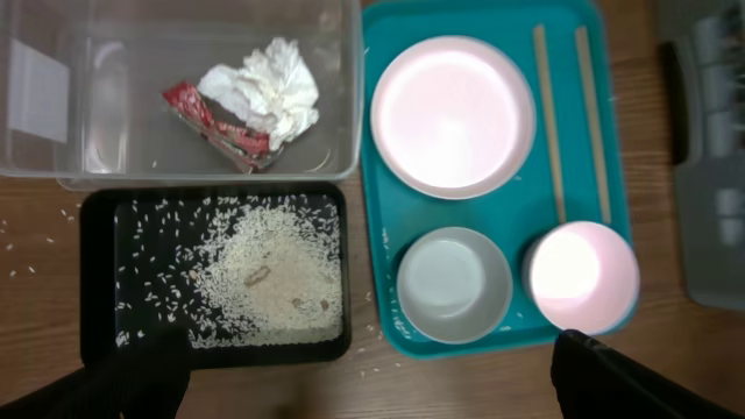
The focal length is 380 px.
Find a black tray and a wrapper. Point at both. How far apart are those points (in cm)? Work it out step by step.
Black tray: at (93, 279), depth ≈ 38.3 cm
Wrapper: at (215, 126), depth ≈ 40.2 cm
Offset in the image plane ≈ 20.0 cm
Depth offset = 40.2 − 38.3 = 1.9 cm
Distance = √(offset in the image plane² + depth offset²) = √(20.0² + 1.9²) = 20.1 cm
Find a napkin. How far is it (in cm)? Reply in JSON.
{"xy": [265, 91], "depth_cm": 38.3}
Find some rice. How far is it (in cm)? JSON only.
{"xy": [262, 274], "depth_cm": 42.0}
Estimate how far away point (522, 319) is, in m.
0.441
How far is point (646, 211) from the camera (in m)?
0.461
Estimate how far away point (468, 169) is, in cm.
44.0
